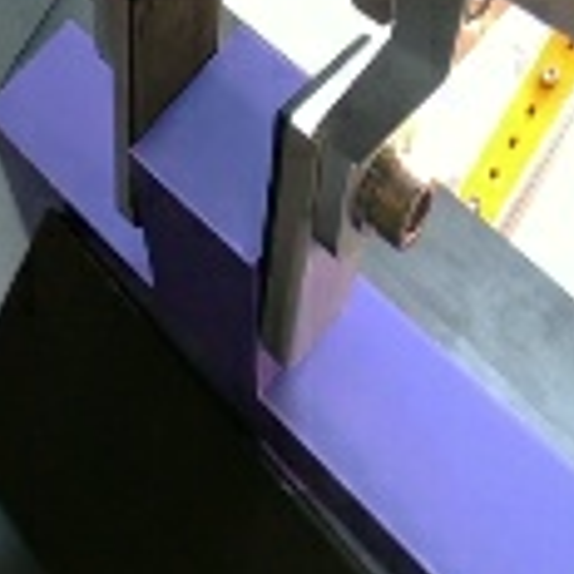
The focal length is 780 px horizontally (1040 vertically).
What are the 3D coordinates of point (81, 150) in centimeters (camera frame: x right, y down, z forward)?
(-4.9, -2.4, 18.4)

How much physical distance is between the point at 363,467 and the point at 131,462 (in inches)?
1.94

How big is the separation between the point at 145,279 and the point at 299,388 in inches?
1.51

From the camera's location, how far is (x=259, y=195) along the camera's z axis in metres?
0.136

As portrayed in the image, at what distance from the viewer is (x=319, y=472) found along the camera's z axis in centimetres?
15.1

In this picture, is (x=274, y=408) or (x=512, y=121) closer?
(x=274, y=408)

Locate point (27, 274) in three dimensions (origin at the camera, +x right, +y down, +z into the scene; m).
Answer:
(-0.061, -0.002, 0.178)

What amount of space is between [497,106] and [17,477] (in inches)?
20.42

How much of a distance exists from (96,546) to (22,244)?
0.697ft

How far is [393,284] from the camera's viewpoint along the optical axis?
1.536 feet

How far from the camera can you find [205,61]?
0.148 metres

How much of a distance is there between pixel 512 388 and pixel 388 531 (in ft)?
1.021

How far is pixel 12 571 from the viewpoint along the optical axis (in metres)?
0.156

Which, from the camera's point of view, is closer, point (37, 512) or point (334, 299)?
point (334, 299)

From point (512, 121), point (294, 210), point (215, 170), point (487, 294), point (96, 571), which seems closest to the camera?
point (294, 210)

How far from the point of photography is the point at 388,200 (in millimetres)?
113

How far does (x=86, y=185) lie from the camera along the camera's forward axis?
0.590 ft

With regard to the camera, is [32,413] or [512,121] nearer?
[32,413]

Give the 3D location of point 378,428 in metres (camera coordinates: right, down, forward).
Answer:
(0.017, 0.021, 0.153)

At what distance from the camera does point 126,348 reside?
0.166 meters

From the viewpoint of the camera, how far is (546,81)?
561 millimetres

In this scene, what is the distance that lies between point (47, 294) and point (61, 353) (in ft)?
0.038

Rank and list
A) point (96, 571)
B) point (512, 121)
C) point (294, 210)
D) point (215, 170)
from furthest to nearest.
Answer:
point (512, 121), point (96, 571), point (215, 170), point (294, 210)
